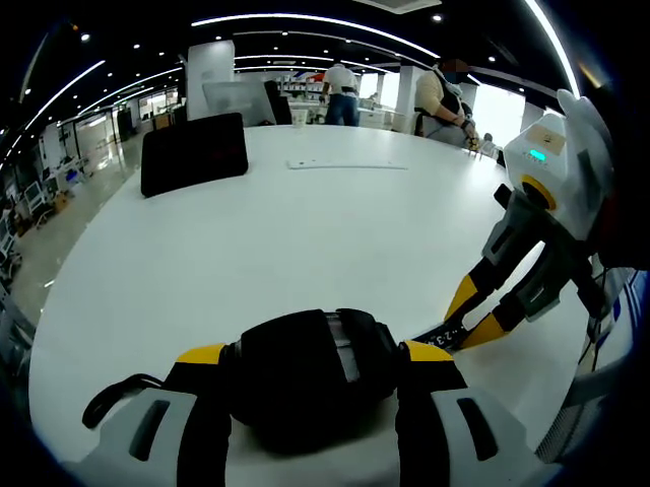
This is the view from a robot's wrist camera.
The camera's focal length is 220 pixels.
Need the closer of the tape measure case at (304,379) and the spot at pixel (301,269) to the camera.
The tape measure case at (304,379) is the nearer one.
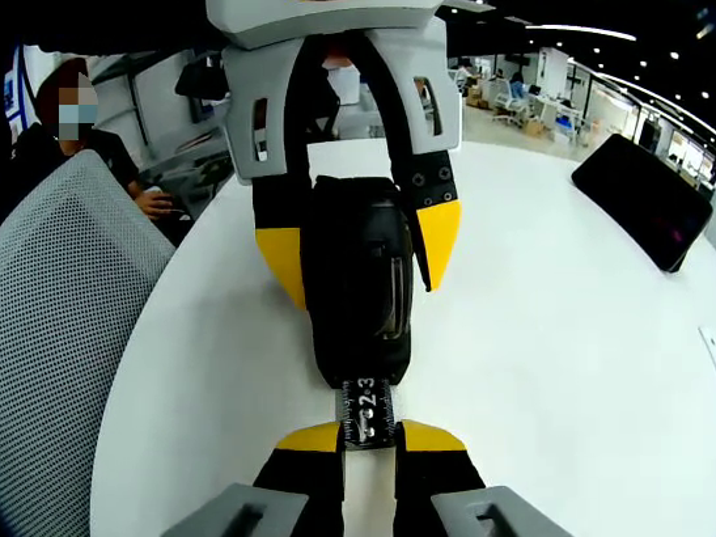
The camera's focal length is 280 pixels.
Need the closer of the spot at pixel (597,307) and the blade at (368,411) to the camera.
The blade at (368,411) is the nearer one.
